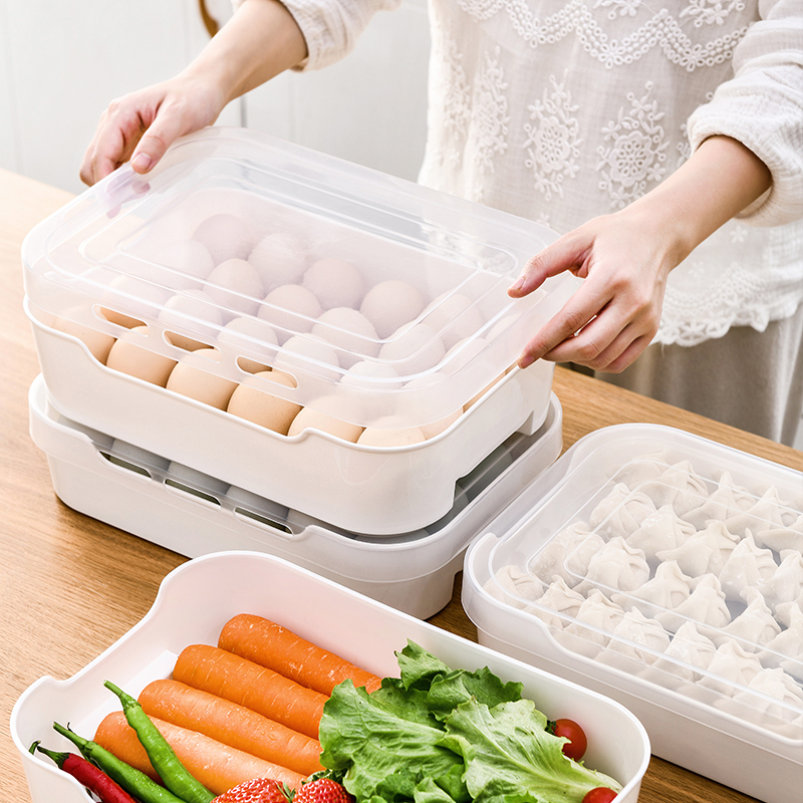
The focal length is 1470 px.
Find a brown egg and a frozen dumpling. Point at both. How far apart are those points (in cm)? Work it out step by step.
Brown egg: at (264, 402), depth ≈ 97.9 cm
Frozen dumpling: at (616, 568), depth ≈ 98.1 cm
Offset across the image ≈ 26.1 cm
Depth offset = 98.1 − 97.9 = 0.2 cm
Total distance = √(offset across the image² + depth offset²) = √(26.1² + 0.2²) = 26.1 cm
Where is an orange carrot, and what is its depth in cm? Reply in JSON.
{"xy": [191, 755], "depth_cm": 91.3}
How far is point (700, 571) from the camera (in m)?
0.995
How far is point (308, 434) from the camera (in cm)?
94.6
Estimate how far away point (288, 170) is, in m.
1.158
